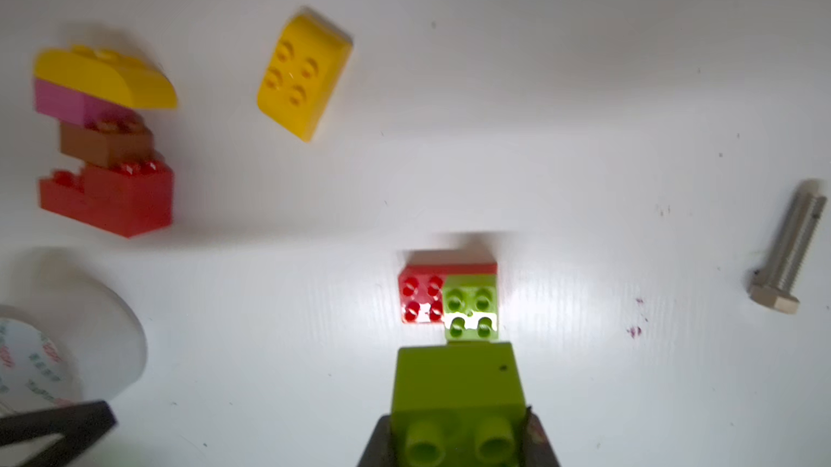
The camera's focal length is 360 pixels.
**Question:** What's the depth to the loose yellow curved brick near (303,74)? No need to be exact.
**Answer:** 21 centimeters

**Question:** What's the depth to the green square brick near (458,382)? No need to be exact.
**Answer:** 9 centimeters

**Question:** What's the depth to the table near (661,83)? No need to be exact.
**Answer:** 21 centimeters

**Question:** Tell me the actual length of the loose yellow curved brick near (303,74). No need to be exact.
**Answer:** 7 centimeters

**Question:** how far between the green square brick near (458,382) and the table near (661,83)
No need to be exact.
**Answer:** 20 centimeters

